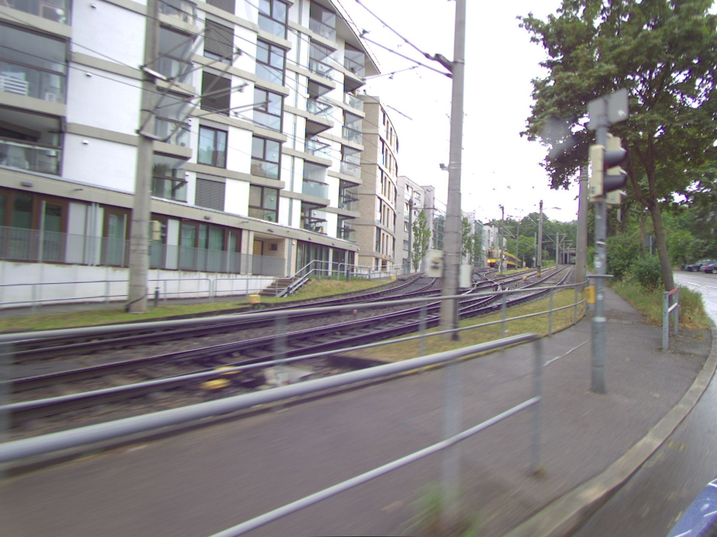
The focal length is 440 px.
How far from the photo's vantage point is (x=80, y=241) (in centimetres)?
1725

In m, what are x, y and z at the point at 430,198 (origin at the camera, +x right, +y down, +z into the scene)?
(12.23, -11.40, 74.94)

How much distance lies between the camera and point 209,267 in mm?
19687

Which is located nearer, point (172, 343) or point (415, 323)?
point (172, 343)

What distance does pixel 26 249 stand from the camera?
13798mm

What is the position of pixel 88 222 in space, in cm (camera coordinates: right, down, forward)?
(-1049, -174, 1746)

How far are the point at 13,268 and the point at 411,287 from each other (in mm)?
18675

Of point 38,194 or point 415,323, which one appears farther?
point 38,194

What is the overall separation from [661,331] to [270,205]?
2204 centimetres

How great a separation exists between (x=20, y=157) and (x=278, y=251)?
14188 mm

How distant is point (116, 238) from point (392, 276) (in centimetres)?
1935

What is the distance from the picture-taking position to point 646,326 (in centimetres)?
982

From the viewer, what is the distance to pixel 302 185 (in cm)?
3133

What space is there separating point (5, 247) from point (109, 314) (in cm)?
404

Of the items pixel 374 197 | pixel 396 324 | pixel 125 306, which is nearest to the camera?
pixel 396 324

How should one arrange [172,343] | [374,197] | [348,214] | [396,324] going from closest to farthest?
[172,343] < [396,324] < [348,214] < [374,197]

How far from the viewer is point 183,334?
401 inches

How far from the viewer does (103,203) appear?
17896mm

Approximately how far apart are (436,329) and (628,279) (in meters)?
16.5

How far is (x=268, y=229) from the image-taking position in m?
26.1

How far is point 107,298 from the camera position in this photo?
1586 cm

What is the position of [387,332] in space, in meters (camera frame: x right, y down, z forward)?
(0.66, 1.38, 9.97)

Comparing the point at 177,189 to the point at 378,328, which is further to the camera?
the point at 177,189
